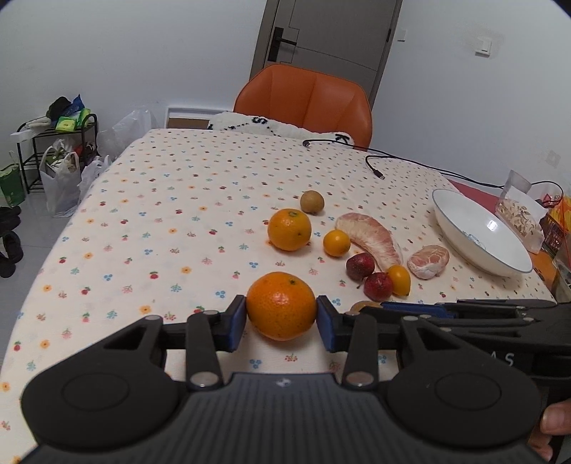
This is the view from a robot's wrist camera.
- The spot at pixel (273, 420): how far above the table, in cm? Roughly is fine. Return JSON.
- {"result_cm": 9}
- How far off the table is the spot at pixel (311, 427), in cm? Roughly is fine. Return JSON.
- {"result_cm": 10}
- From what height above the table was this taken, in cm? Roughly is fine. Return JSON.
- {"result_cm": 15}
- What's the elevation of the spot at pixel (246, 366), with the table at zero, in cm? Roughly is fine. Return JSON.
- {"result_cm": 0}
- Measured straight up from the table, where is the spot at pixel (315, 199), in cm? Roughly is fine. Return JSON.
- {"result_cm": 2}
